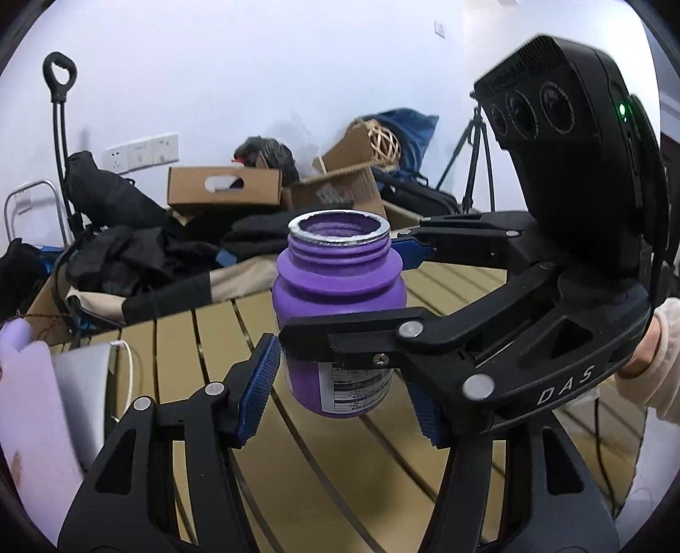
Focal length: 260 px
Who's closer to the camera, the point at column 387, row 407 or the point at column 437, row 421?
The point at column 437, row 421.
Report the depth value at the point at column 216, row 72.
55.8 centimeters.
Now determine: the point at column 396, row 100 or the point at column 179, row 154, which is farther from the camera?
The point at column 396, row 100.
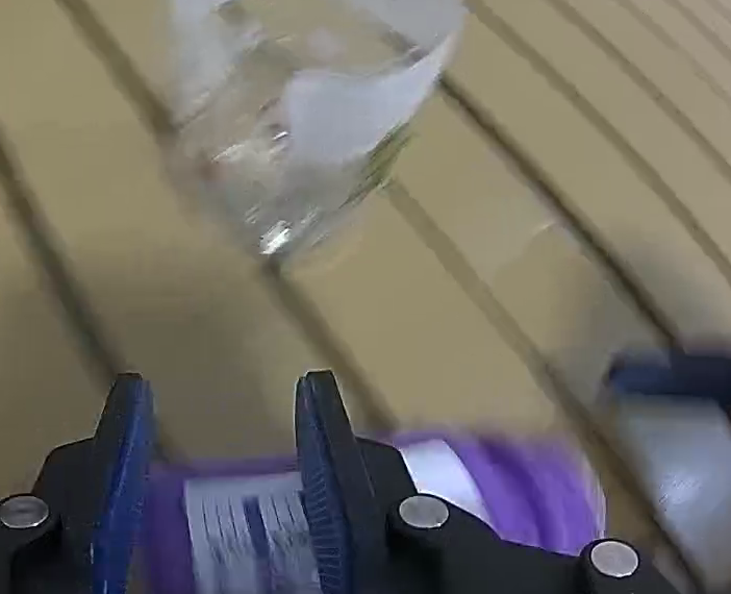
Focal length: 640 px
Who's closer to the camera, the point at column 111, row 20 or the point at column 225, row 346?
The point at column 225, row 346.
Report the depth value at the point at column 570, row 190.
26.3 centimeters.
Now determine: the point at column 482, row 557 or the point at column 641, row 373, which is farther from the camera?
The point at column 641, row 373.
